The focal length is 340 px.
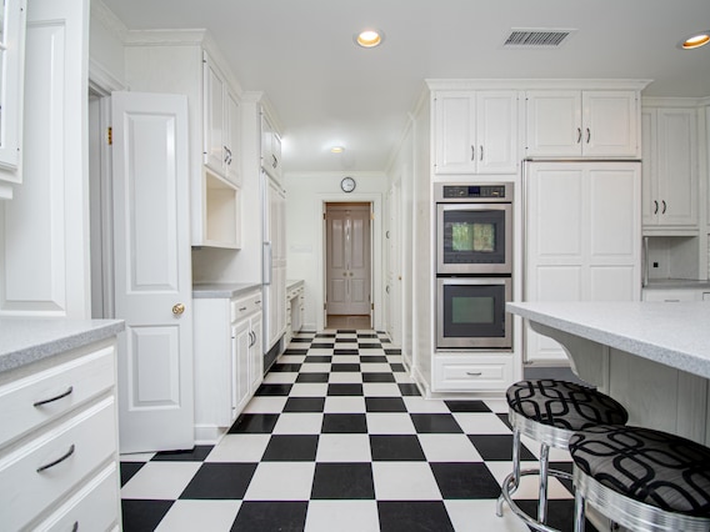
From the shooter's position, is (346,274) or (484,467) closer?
(484,467)

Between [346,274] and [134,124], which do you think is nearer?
[134,124]

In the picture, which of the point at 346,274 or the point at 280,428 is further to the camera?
the point at 346,274

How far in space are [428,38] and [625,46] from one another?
132cm

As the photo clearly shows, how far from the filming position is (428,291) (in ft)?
9.03

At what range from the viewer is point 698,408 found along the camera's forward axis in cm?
102

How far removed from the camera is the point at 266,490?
158 centimetres

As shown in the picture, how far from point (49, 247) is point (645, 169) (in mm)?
4037

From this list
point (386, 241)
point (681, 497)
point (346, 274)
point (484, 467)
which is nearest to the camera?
point (681, 497)

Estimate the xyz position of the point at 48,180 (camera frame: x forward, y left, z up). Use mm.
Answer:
(1125, 1034, 288)

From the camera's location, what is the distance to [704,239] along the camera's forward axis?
2967mm

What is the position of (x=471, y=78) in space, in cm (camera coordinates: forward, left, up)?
(258, -89, 143)

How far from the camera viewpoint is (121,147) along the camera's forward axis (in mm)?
1791

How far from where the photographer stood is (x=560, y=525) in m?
1.39

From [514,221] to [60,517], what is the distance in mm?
2807

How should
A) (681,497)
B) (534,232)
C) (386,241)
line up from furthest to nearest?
(386,241)
(534,232)
(681,497)

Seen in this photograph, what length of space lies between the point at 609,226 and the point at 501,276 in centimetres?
90

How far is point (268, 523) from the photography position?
137 centimetres

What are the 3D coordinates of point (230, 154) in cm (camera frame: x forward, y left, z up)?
(249, 92, 83)

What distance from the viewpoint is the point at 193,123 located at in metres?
2.03

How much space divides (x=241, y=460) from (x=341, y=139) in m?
3.28

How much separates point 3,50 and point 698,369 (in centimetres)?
184

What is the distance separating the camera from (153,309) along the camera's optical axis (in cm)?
185
